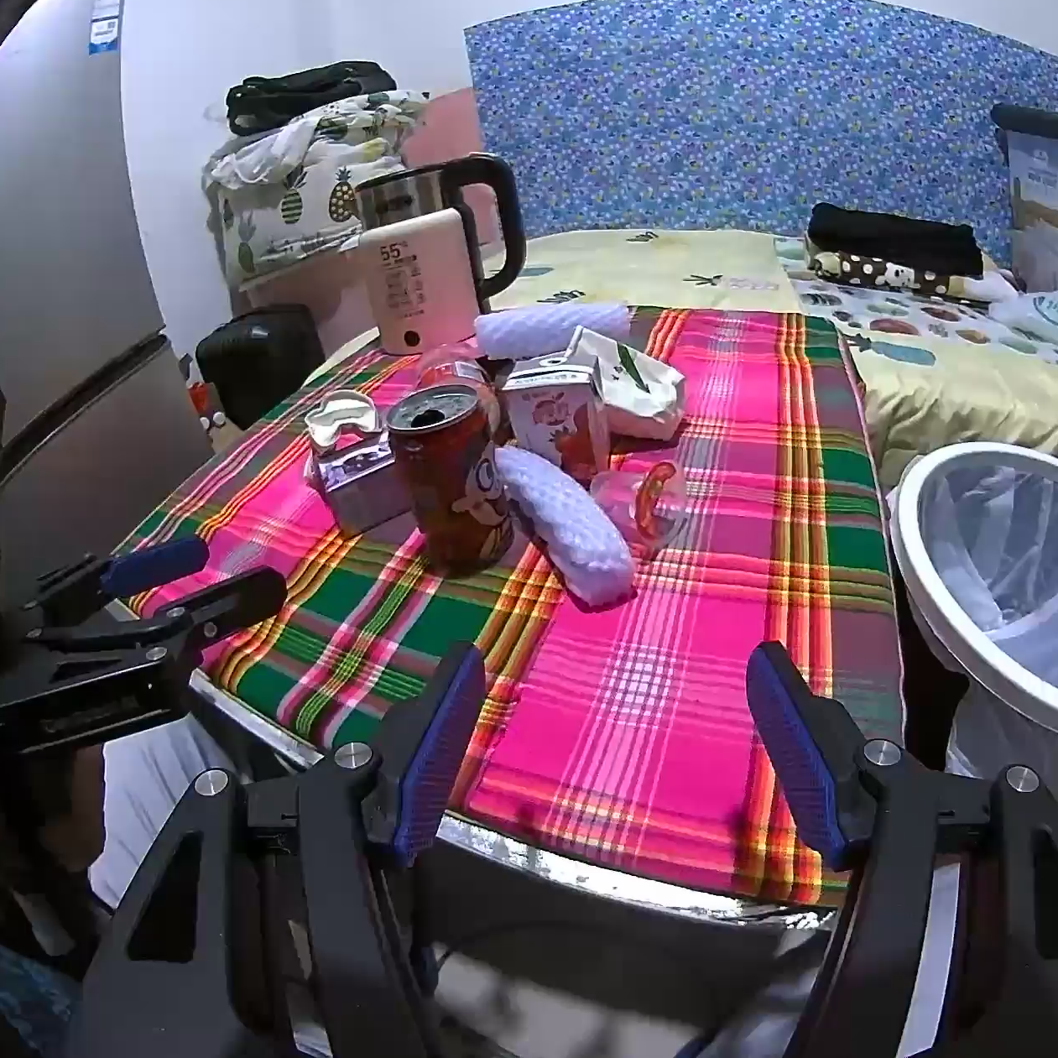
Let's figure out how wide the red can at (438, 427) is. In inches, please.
About 1.7 inches, judging by the image.
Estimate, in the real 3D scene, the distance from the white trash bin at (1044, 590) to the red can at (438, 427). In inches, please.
Roughly 18.3 inches in a straight line.
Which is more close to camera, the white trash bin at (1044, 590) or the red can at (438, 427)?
Going with the red can.
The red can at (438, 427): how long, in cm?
around 9.9 centimetres
